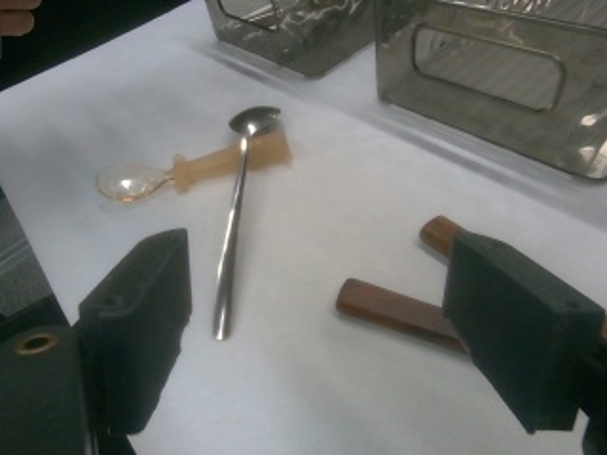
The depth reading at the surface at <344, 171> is 10.1 inches.
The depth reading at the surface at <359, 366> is 6.9 inches.
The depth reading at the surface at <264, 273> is 8.5 inches.
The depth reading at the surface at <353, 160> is 10.3 inches.
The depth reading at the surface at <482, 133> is 9.8 inches.
